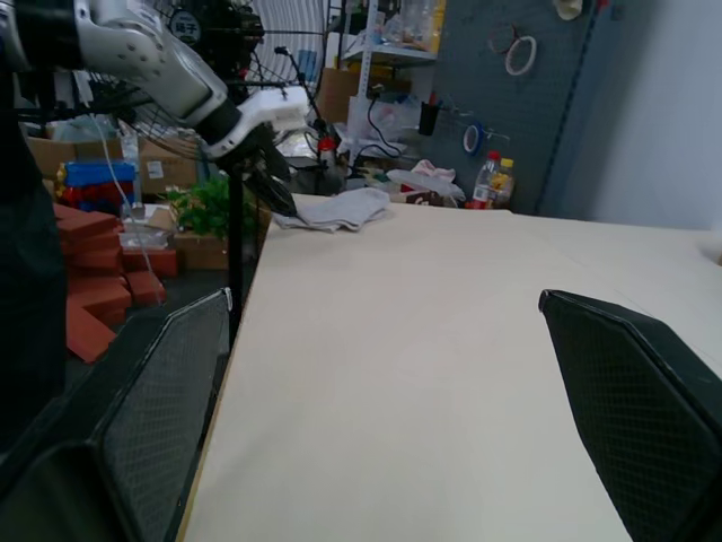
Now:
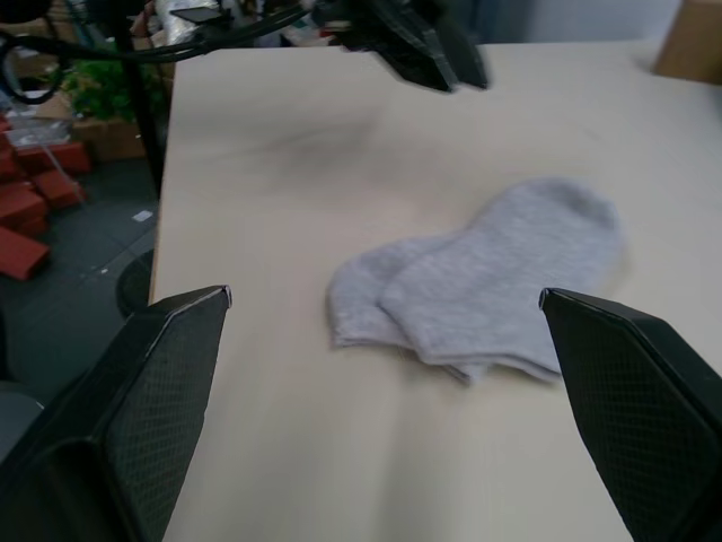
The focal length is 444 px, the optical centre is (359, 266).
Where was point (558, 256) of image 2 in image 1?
hidden
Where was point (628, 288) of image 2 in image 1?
hidden
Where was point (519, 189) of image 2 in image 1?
hidden
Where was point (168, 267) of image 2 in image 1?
[237, 377]
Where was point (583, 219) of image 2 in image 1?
hidden
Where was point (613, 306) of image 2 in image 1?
on the gripper
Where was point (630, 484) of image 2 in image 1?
on the gripper
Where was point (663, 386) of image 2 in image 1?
on the gripper
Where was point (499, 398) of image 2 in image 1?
out of view
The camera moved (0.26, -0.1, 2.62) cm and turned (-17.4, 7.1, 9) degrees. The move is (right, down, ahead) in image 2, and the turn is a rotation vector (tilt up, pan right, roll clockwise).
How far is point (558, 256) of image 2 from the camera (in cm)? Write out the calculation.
In image 1: hidden, so can't triangulate
Estimated depth: about 24.9 cm
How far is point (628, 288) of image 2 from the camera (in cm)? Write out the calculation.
In image 1: hidden, so can't triangulate
Estimated depth: about 23.1 cm
